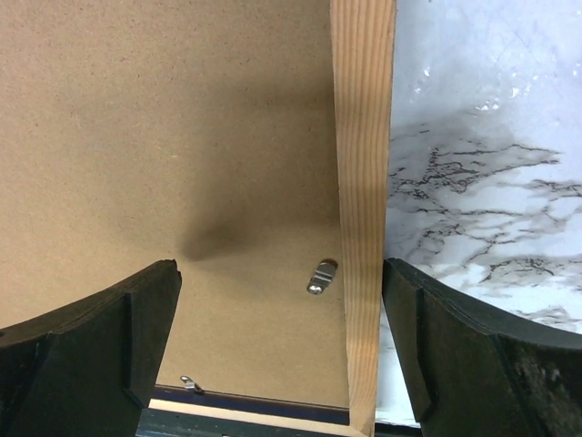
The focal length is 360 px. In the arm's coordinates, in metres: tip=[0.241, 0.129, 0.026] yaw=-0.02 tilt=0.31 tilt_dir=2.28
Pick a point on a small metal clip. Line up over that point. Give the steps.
Small metal clip: pixel (326, 270)
Spot straight below the gripper: (283, 255)
Offset right in the image ~ 0.019 m
Offset up in the image ~ -0.006 m
Image right, in the arm's axes = (cos(yaw), sin(yaw)) = (cos(-0.02), sin(-0.02)) = (1.000, -0.020)
Image up, in the arm's axes = (-sin(yaw), cos(yaw)) = (0.020, 1.000)
Move = offset right * image right + offset up * image up = 0.019 * (1.000, -0.020) + (-0.006) * (0.020, 1.000) = (0.019, -0.006) m
Target = tip + move = (0.241, 0.129) + (0.019, -0.006) = (0.260, 0.123) m
Length of the move = sqrt(0.019**2 + (-0.006)**2) = 0.01992 m
Lined up already (within 0.02 m)? 0.01992 < 0.02, so yes
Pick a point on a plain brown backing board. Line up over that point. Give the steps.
Plain brown backing board: pixel (168, 131)
Spot straight below the gripper: (283, 255)
Offset right in the image ~ -0.043 m
Offset up in the image ~ 0.053 m
Image right, in the arm's axes = (cos(yaw), sin(yaw)) = (cos(-0.02), sin(-0.02)) = (1.000, -0.020)
Image up, in the arm's axes = (-sin(yaw), cos(yaw)) = (0.020, 1.000)
Move = offset right * image right + offset up * image up = -0.043 * (1.000, -0.020) + 0.053 * (0.020, 1.000) = (-0.042, 0.054) m
Target = tip + move = (0.241, 0.129) + (-0.042, 0.054) = (0.199, 0.183) m
Length of the move = sqrt((-0.042)**2 + 0.054**2) = 0.068 m
Lined up already (within 0.02 m)? 0.068 >= 0.02, so no
